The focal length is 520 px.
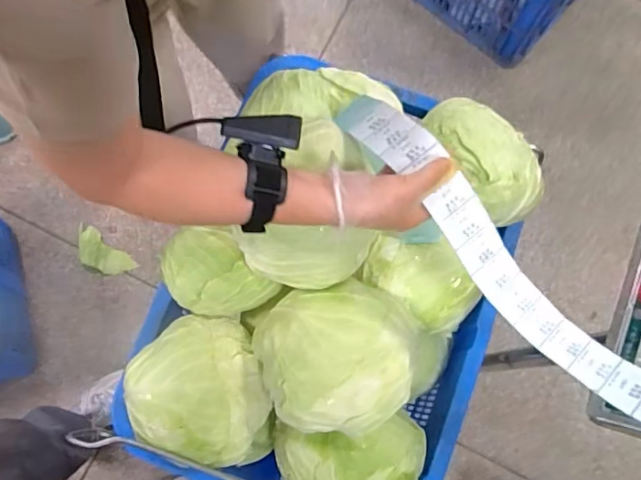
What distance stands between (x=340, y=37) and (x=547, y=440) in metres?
1.204

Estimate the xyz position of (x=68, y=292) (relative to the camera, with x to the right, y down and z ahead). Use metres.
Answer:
(-0.617, 0.129, 1.230)

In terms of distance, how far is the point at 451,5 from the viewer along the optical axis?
1449 mm

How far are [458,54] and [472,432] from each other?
1.023m

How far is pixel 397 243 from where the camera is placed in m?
0.717

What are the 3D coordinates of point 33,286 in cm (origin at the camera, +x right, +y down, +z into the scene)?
(-69.9, 11.5, 122.2)

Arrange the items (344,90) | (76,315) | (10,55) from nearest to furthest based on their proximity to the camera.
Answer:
1. (10,55)
2. (344,90)
3. (76,315)

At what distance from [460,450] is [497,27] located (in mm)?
1050

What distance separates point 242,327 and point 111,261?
2.304 ft

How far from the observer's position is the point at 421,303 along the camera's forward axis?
2.332 feet

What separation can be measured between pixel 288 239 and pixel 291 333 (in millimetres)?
115

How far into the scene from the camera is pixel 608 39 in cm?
147.3

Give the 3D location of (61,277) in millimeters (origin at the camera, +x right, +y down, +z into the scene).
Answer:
(-635, 94, 1237)

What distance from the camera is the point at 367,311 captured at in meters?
0.621

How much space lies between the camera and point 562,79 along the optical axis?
1503 millimetres

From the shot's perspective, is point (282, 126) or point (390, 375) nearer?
point (282, 126)

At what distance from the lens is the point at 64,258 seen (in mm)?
1253

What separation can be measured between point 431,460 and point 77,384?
0.856 metres

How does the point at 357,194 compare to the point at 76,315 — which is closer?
the point at 357,194

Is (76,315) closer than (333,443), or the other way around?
(333,443)

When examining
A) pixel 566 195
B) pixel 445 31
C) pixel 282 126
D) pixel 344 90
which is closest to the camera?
pixel 282 126

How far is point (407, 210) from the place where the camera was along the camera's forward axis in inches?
19.38

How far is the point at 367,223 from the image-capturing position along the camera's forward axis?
485mm
